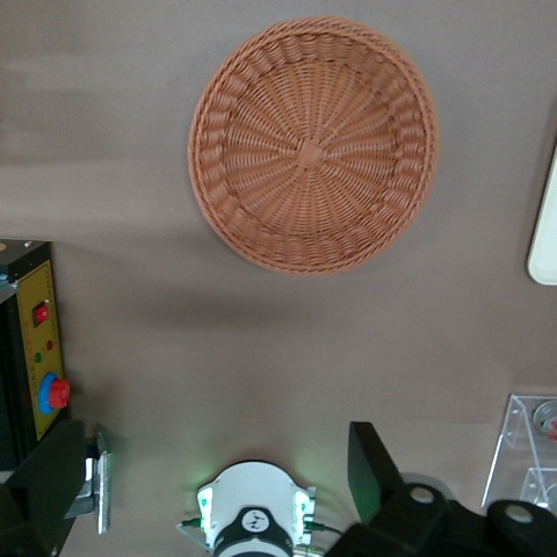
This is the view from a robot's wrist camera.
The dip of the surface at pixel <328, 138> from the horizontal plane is 1°.
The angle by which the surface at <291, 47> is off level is 58°.
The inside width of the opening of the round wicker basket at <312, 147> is 27.4 cm.
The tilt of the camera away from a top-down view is 19°.
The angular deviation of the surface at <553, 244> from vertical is 89°.
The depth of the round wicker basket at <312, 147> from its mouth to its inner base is 4.7 cm.
